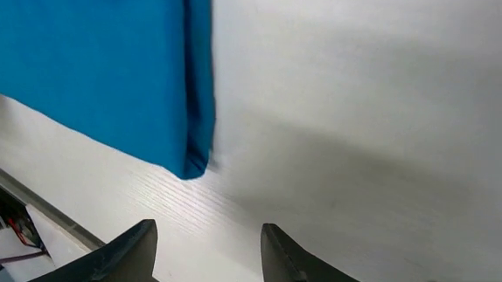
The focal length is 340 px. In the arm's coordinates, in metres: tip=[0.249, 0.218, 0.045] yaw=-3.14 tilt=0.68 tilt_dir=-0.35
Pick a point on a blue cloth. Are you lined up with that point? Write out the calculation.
Blue cloth: at (108, 56)
Spot straight below the gripper: (247, 196)
Error right in the picture ≈ -0.076 m
Error up in the picture ≈ 0.055 m
Picture right, in the arm's axes = (cos(yaw), sin(yaw)) = (cos(-3.14), sin(-3.14)) = (-1.000, -0.002)
Picture up, in the arm's axes = (-sin(yaw), cos(yaw)) = (0.002, -1.000)
Move = error right · picture right + error up · picture up = -0.076 · (-1.000, -0.002) + 0.055 · (0.002, -1.000) = (0.076, -0.055) m
Goal = tip + move = (0.249, 0.218) + (0.076, -0.055) = (0.325, 0.163) m
Distance to move = √(0.076² + (-0.055)²) = 0.094 m
Lined up (within 0.02 m)? 0.094 ≥ 0.02, so no
